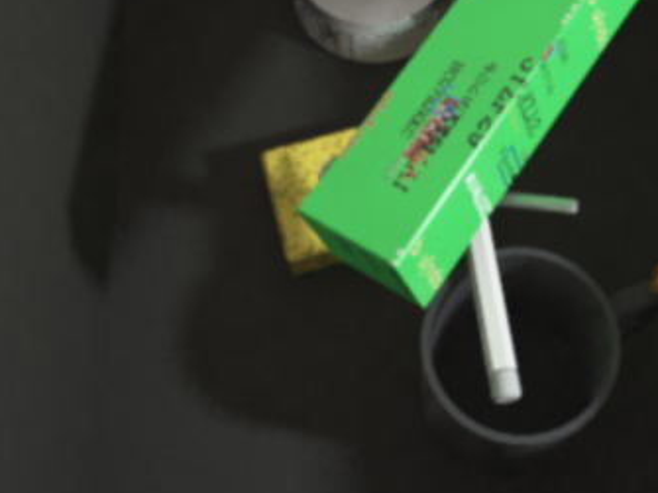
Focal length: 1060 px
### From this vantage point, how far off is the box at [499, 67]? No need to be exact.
36 cm

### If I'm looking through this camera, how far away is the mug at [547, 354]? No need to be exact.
48 cm

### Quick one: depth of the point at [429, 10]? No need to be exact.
51 cm

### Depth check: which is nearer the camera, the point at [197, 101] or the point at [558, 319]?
the point at [558, 319]

